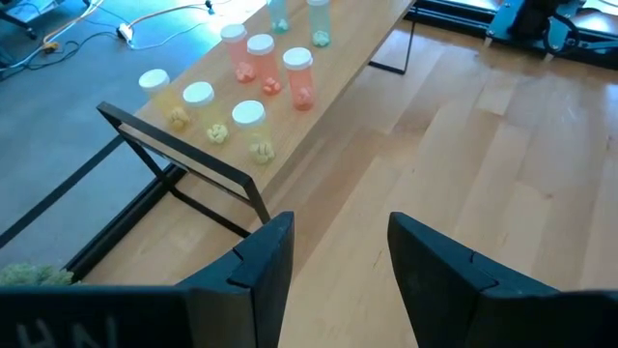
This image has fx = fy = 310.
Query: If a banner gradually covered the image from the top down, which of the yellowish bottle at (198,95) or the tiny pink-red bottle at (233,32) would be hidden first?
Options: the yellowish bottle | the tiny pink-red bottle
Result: the tiny pink-red bottle
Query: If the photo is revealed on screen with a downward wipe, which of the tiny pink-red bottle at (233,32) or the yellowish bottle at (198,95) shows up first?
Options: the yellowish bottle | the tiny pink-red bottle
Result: the tiny pink-red bottle
